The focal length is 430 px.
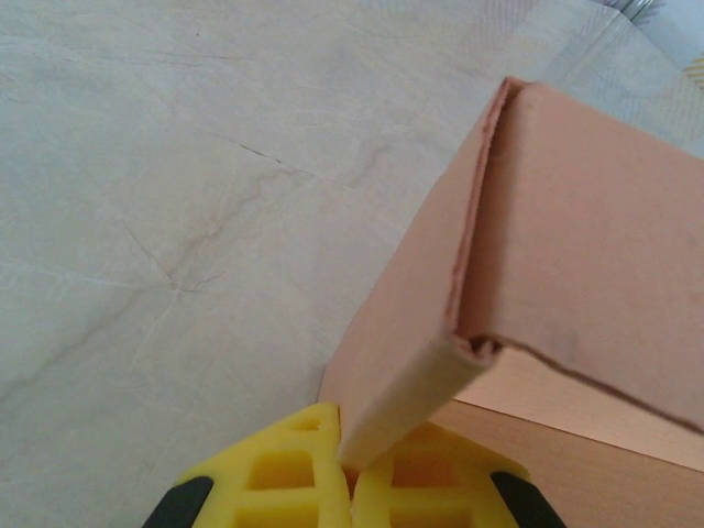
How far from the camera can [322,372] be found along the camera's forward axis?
132 millimetres

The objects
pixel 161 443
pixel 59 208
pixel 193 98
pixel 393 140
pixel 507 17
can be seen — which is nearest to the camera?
pixel 161 443

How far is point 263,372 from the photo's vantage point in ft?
0.41

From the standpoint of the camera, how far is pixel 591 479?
142mm

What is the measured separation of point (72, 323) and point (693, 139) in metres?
0.51

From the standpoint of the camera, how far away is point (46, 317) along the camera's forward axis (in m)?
0.11

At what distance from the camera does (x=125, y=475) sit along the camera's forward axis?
0.325 ft

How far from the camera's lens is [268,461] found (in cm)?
7.0

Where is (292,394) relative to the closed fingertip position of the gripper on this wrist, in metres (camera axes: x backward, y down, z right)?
(-0.032, 0.002, -0.016)

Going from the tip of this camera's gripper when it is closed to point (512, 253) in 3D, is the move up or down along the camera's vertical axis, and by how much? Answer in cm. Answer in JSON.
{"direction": "up", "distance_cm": 3.6}

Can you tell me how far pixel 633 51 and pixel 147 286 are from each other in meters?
0.58

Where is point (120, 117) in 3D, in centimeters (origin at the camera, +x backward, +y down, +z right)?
(-15.5, -5.4, -8.2)

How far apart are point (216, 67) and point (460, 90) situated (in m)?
0.15

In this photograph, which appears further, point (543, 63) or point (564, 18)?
point (564, 18)

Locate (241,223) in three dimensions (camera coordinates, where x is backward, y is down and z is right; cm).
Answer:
(-15.0, -1.4, -3.6)

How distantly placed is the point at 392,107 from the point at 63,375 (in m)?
0.19

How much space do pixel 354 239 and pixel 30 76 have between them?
0.420 ft

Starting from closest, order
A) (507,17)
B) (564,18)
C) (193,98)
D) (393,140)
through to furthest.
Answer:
(193,98), (393,140), (507,17), (564,18)

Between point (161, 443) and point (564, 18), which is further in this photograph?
point (564, 18)

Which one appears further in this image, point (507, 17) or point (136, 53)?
point (507, 17)

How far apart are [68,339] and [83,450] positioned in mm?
28

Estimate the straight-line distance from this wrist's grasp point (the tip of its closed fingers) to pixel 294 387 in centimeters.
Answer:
3.7

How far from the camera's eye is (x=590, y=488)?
140mm

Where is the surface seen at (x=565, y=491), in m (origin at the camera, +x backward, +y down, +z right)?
(-0.137, 0.073, 0.071)

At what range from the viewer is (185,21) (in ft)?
0.66

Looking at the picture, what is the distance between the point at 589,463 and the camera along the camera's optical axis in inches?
5.69

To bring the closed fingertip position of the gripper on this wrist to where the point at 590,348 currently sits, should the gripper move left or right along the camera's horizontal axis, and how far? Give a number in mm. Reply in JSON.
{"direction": "right", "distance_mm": 20}
